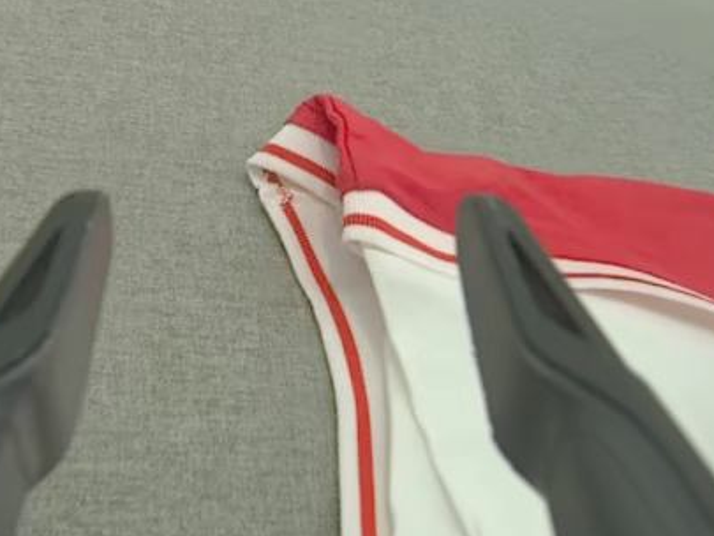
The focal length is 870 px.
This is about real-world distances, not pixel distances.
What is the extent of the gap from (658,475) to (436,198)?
7.14 inches

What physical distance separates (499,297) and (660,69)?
1.128ft

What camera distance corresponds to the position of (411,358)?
0.701 feet

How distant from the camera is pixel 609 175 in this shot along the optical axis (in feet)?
1.018

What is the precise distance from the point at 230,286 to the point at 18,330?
138 mm

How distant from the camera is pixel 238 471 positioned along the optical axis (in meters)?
0.187

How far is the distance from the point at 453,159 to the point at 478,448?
10.0 centimetres

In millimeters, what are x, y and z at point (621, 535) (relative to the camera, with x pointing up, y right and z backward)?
(-20, 20, -72)

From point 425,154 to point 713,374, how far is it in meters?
0.099

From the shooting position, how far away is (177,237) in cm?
22.3

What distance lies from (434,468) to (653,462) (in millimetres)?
126

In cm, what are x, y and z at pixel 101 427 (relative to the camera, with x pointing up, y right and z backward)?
(-3.4, -5.4, -18.2)

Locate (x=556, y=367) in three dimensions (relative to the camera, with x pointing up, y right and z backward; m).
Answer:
(-0.009, 0.018, -0.083)

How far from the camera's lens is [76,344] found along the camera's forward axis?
86 millimetres

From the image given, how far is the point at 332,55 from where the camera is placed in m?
0.312

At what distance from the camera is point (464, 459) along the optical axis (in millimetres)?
199

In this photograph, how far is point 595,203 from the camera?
0.276 m

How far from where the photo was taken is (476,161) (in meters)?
0.276
